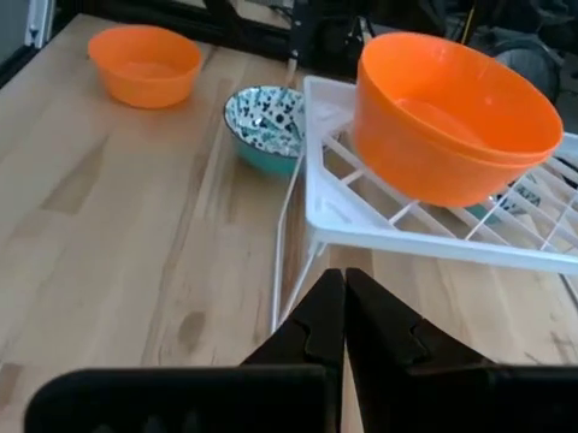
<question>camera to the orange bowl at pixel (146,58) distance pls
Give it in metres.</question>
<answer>Maybe 0.494 metres.</answer>
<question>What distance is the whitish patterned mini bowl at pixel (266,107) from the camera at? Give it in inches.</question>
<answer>Somewhere near 17.5 inches.</answer>
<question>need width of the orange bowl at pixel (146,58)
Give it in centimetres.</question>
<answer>Approximately 11.0 centimetres.</answer>
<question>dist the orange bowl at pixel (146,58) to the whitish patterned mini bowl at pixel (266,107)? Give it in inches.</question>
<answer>I get 7.2 inches.</answer>
